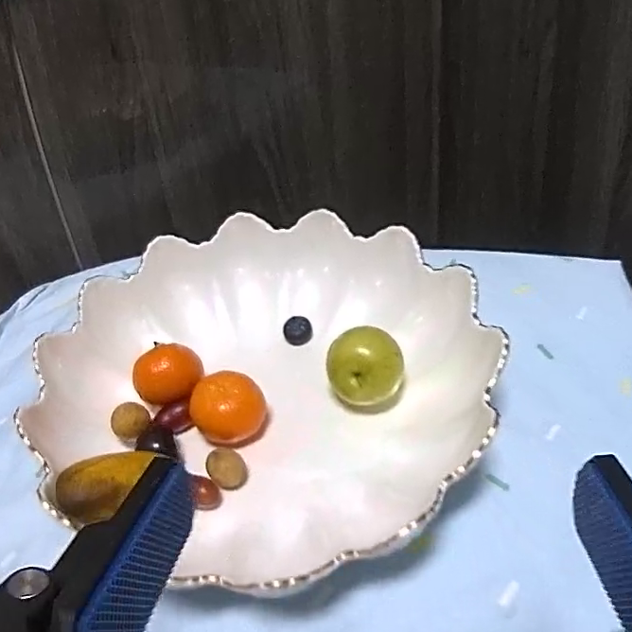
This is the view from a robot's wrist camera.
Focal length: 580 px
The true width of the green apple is 0.047 metres.
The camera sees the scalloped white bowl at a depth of 0.367 metres.
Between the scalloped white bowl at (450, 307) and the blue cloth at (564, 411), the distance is 0.100 metres.
